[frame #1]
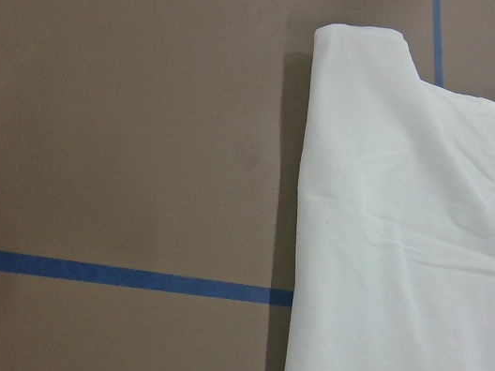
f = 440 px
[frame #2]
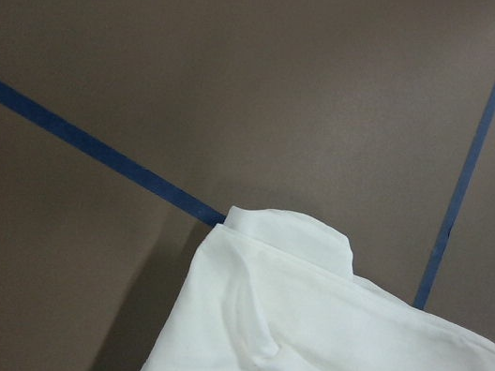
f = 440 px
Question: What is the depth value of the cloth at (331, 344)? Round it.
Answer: 26 cm

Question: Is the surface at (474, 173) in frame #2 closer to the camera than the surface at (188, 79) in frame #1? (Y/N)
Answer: N

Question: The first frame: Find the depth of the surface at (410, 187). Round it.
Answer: 32 cm

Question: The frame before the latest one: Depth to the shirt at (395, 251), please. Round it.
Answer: 30 cm

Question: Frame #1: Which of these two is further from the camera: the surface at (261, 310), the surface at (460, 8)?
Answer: the surface at (460, 8)

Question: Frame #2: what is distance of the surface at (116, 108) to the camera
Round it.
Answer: 26 cm

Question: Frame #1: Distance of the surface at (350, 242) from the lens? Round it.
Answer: 29 cm

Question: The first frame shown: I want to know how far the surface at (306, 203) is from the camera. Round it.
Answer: 28 cm

